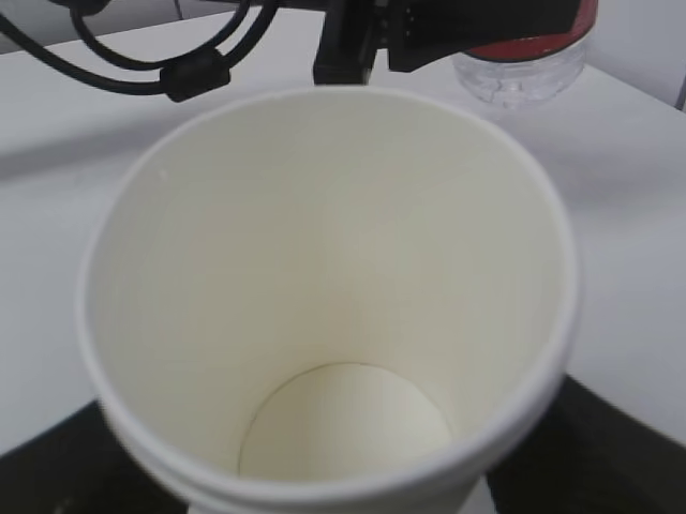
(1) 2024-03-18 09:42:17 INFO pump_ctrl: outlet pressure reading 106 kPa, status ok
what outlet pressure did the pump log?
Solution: 106 kPa
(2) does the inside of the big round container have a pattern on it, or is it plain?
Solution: it's plain and smooth, with no pattern on it.
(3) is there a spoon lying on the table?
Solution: no, there isn't one.
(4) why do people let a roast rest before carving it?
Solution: resting helps the meat hold on to its juices so less runs out when it's cut.
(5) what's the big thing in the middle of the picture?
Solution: it's an empty white cup, seen from above.
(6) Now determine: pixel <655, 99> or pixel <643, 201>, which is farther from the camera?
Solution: pixel <655, 99>
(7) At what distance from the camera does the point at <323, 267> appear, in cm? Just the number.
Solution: 13.5
